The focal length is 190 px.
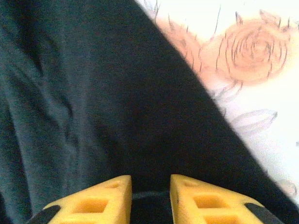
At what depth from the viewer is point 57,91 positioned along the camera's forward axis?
0.381ft

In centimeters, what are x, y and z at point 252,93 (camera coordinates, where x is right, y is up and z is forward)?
(4.4, 0.8, 8.1)

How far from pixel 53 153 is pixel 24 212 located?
5.9cm

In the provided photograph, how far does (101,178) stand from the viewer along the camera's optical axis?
0.351 feet

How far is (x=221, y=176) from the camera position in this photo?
0.08 m

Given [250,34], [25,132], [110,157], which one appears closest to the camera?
[250,34]

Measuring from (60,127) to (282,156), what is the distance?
0.393 ft

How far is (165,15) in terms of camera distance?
0.09 m

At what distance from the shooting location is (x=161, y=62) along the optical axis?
0.295 ft

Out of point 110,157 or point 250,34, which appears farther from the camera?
point 110,157

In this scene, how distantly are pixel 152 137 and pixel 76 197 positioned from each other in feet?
0.14

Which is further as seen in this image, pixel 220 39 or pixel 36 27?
pixel 36 27

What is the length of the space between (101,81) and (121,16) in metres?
0.03

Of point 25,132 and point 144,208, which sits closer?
point 144,208

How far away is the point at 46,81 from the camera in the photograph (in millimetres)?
118

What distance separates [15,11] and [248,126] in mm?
151

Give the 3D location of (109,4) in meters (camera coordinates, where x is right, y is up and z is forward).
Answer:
(-0.020, 0.055, 0.095)

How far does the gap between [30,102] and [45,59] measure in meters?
0.03

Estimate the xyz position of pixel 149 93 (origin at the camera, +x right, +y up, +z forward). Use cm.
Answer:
(0.0, 0.9, 9.3)

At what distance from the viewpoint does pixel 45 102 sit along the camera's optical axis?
0.396 ft

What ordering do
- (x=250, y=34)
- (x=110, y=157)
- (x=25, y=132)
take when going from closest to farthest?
(x=250, y=34) → (x=110, y=157) → (x=25, y=132)

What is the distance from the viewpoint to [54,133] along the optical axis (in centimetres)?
12.1

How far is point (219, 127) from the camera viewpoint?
0.277 ft
